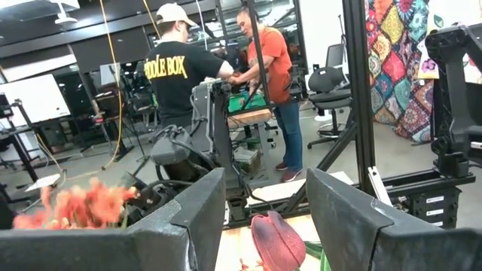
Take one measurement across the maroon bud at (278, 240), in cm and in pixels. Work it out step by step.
Physical size: about 3.1 cm
Opposite edges: (258, 250), (296, 233)
Size in pixels = sqrt((296 - 258)^2 + (250 - 233)^2) = 42 px
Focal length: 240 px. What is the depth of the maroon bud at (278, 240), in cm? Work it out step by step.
Depth = focal length * physical size / size in pixels = 240 * 3.1 / 42 = 17.7 cm
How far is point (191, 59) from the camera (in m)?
1.32
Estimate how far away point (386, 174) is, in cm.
221.2
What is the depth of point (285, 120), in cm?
219.1
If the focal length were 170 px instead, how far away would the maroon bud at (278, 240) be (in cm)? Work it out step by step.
Depth = focal length * physical size / size in pixels = 170 * 3.1 / 42 = 12.5 cm
